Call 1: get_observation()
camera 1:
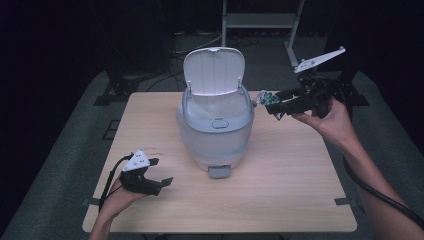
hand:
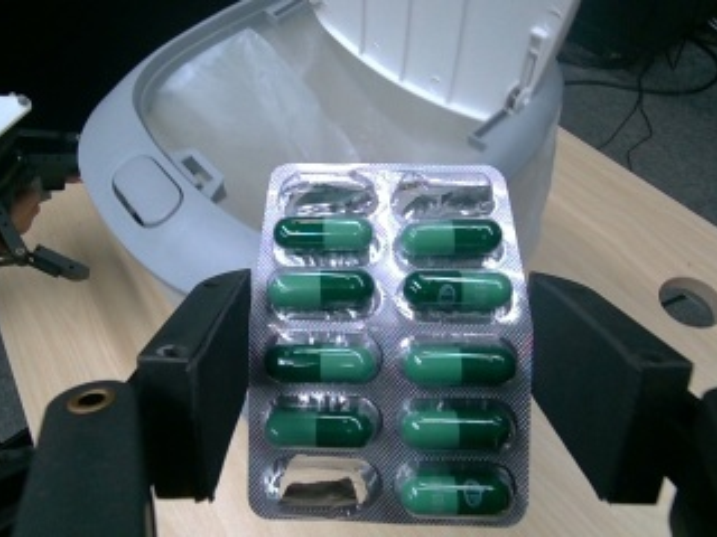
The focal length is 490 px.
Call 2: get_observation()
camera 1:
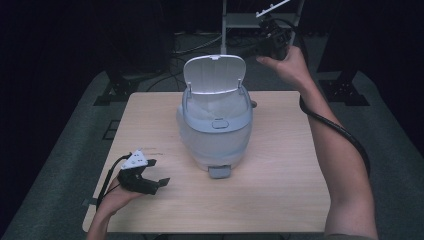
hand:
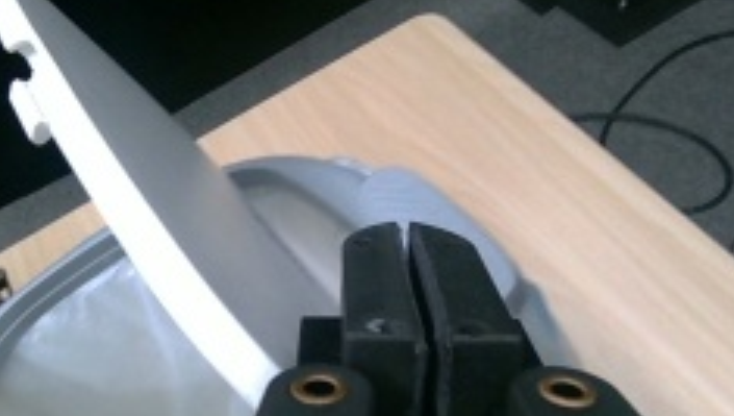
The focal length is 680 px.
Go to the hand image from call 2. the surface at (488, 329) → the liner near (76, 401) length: 0.234 m.
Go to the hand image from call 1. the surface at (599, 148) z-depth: 1.384 m.
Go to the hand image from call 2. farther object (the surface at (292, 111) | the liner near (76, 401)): The surface at (292, 111).
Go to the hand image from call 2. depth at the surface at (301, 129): 0.610 m.
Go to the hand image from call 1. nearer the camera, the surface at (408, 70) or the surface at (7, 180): The surface at (408, 70).
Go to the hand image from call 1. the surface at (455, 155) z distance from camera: 0.262 m.
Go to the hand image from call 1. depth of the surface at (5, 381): 1.175 m.
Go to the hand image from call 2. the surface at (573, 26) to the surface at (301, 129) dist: 1.118 m.
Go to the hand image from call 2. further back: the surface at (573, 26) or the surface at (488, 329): The surface at (573, 26).
